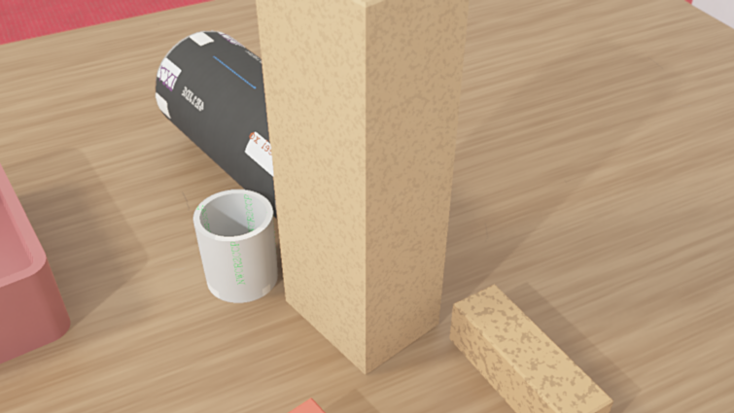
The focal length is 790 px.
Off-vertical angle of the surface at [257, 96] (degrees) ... 76
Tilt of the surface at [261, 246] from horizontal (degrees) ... 89
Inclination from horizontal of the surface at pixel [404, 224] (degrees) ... 90
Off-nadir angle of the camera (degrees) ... 50
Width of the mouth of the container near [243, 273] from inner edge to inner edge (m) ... 0.027
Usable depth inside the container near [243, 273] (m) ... 0.030
